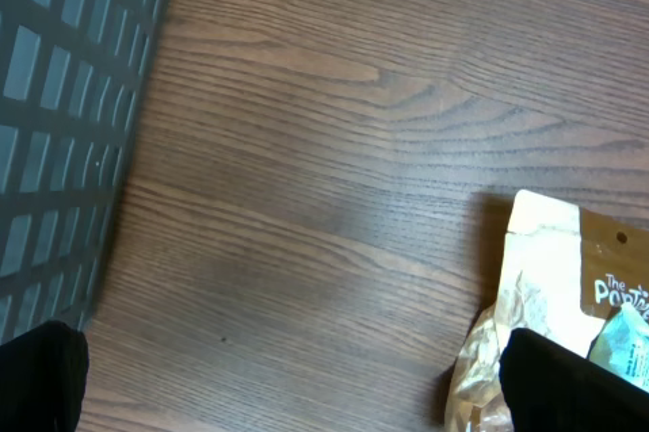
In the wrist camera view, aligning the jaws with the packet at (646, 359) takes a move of 0.195 m to the right and 0.113 m down.
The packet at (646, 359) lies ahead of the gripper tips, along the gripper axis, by 0.102 m.
